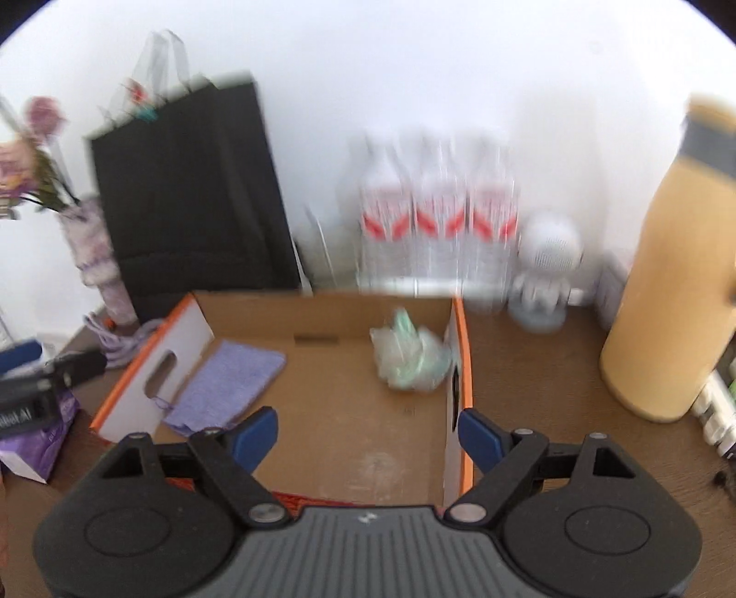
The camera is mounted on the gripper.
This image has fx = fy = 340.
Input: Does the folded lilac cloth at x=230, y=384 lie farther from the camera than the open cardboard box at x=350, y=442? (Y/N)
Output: Y
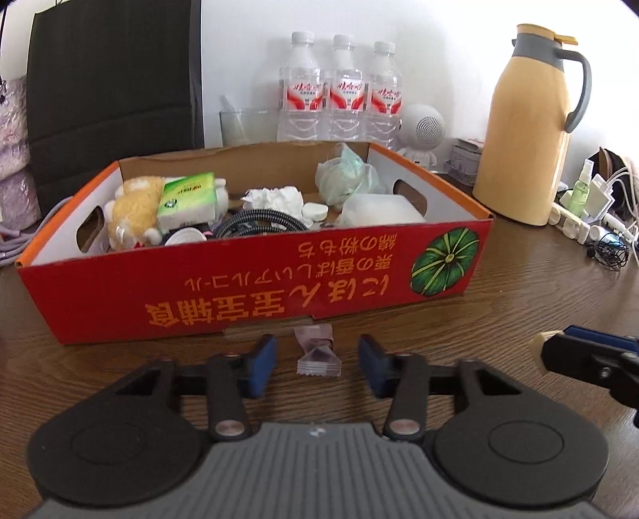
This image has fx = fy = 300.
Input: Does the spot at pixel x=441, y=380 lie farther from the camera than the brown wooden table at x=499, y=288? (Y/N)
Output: N
